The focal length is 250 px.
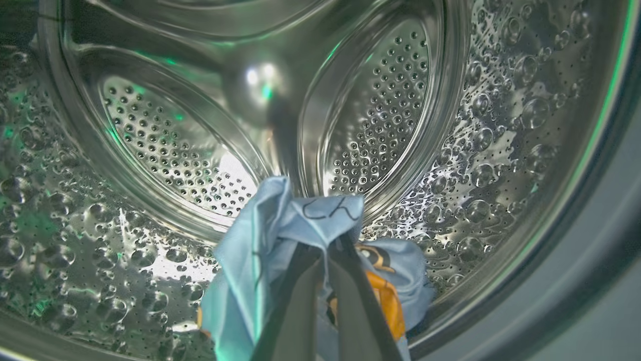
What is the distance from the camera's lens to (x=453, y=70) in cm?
25.1

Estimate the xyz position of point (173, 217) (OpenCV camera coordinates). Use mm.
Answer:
(-186, 32, 308)

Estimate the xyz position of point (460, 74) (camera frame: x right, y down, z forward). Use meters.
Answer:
(0.142, -0.119, 0.246)

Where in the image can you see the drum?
(166, 145)

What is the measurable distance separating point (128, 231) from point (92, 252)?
1.65 inches

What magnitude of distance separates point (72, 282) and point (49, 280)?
15 millimetres

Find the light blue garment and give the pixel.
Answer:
(328,215)

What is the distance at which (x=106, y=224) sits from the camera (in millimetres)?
240

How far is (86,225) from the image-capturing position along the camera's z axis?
0.735ft

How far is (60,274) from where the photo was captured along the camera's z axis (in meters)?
0.187

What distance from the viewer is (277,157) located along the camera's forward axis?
1.022 ft

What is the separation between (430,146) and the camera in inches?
11.27

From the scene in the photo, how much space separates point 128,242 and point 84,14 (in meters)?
0.224

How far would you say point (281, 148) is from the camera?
30.8cm

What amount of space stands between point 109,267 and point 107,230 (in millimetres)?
40

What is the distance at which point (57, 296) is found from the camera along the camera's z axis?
0.581 ft
